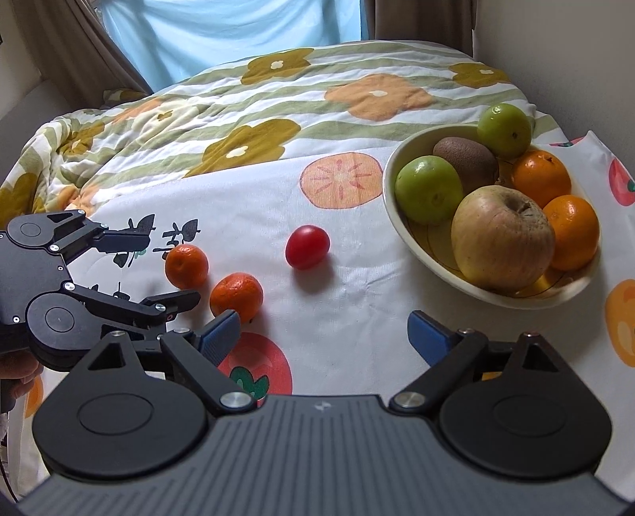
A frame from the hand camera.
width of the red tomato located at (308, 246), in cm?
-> 3.1 centimetres
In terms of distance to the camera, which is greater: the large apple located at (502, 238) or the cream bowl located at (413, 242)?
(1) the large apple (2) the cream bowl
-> (2)
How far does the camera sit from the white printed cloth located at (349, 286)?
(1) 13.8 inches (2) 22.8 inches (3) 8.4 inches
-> (3)
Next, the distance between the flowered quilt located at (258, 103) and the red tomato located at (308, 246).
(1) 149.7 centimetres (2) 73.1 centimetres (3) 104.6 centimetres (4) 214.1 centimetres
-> (2)
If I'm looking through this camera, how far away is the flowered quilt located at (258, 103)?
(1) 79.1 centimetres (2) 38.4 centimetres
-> (1)
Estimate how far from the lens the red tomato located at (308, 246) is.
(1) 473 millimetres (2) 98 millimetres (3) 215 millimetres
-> (3)
